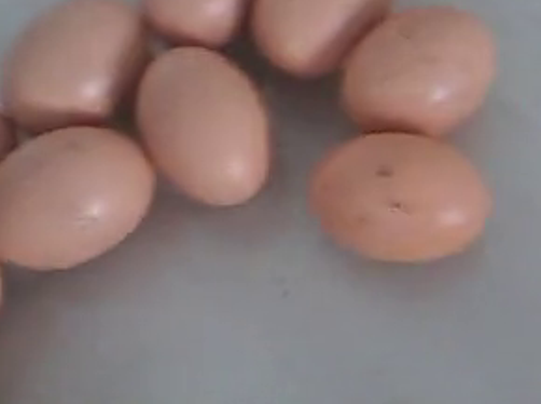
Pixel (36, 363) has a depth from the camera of 32 cm.
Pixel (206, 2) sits 33 cm from the camera.
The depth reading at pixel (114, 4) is 34 cm.
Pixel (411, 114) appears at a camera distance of 30 cm.
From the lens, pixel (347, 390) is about 31 cm away.
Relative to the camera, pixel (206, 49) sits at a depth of 33 cm.
